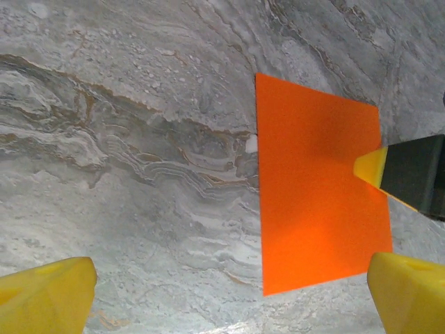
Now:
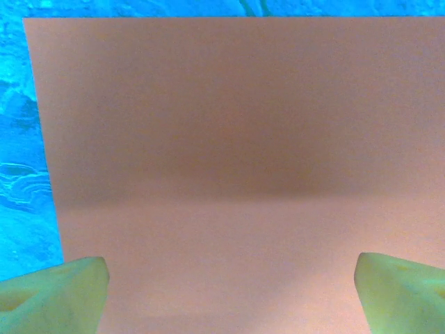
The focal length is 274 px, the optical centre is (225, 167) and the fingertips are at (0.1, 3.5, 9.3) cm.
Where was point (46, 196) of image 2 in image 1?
[164, 176]
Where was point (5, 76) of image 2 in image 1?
[156, 106]
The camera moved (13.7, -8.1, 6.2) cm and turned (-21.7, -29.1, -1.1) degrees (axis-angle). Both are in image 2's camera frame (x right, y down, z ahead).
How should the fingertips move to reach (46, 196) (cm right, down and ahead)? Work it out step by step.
Match in image 1: (164, 176)
Lens distortion: small
Without the rotation = (164, 176) rotated by (21.7, 29.1, 1.1) degrees = (310, 65)
Shift in x = 310 - 46 = 264 px
Pixels from centre = 310 - 225 = 85 px
Depth = (focal length * move right - pixels from centre * move ahead) / shift = (274 * 13.7 - 85 * 6.2) / 264 = (3753.8 - 527) / 264 = 3226.8 / 264 = 12.2 cm
Right of the camera = (x - centre x) * depth / focal length = (46 - 225) * 12.2 / 274 = -8.0 cm
Down from the camera = (y - centre y) * depth / focal length = (196 - 167) * 12.2 / 274 = 1.3 cm
From the fingertips = (right, down, depth) - fingertips = (-8.0, 1.3, 12.2) - (0.1, 3.5, 9.3) = (-8.1, -2.2, 2.9) cm
Would closing now pinch that exact spot? no
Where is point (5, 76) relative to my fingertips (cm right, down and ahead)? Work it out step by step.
Match in image 1: (156, 106)
Lens distortion: small
Without the rotation = (156, 106) rotated by (21.7, 29.1, 1.1) degrees = (303, -23)
Shift in x = 303 - 5 = 298 px
Pixels from centre = 303 - 225 = 78 px
Depth = (focal length * move right - pixels from centre * move ahead) / shift = (274 * 13.7 - 78 * 6.2) / 298 = (3753.8 - 483.6) / 298 = 3270.2 / 298 = 11.0 cm
Right of the camera: about -9.0 cm
Down from the camera: about -3.7 cm
From the fingertips = (right, down, depth) - fingertips = (-9.0, -3.7, 11.0) - (0.1, 3.5, 9.3) = (-9.1, -7.2, 1.7) cm
Would closing now pinch that exact spot? no
